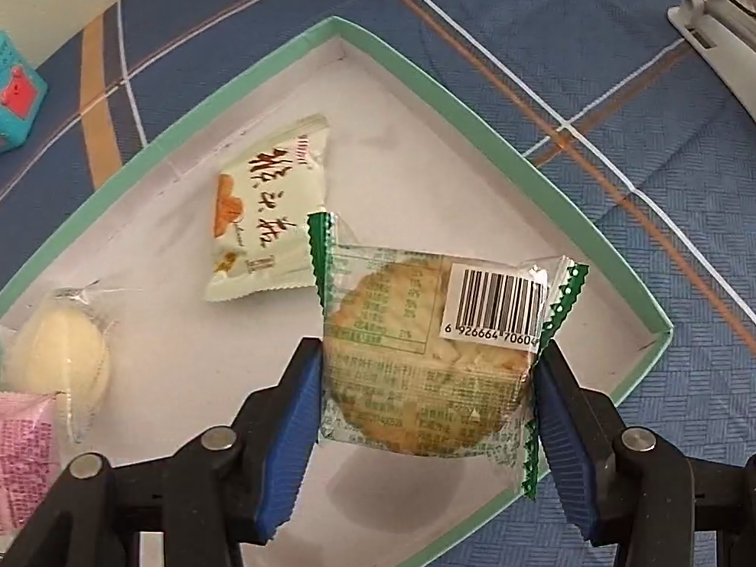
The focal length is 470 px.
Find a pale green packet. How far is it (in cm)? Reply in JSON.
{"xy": [433, 343], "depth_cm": 10.6}
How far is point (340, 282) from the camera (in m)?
0.12
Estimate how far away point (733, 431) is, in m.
0.15
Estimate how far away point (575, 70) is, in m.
0.24
